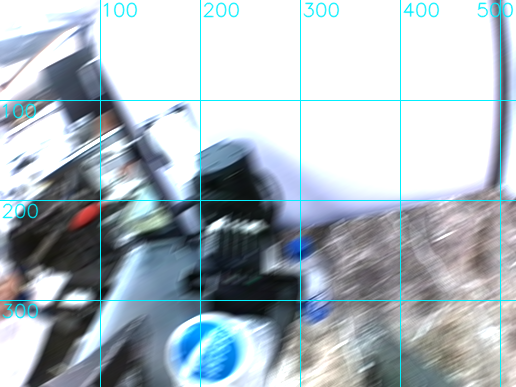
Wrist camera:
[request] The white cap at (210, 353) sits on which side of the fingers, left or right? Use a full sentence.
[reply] The white cap at (210, 353) lies to the gripper's left.
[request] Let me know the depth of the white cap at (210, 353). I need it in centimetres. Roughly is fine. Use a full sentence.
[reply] The z-distance from the camera to the white cap at (210, 353) is 9 cm.
